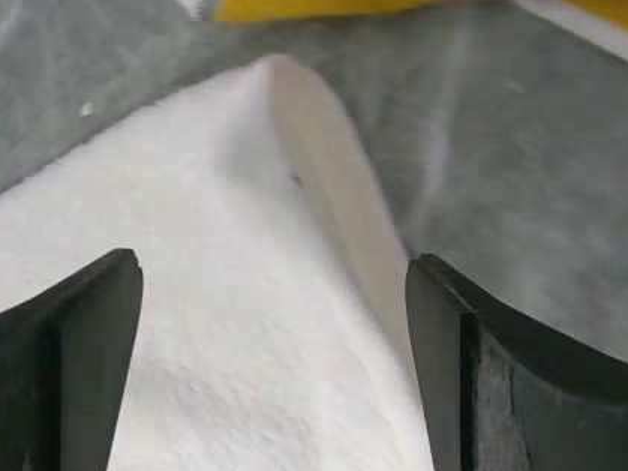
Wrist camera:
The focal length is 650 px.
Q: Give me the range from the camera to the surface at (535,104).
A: 6.6 inches.
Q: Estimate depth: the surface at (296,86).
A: 7.0 inches.
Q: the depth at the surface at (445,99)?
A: 7.0 inches.
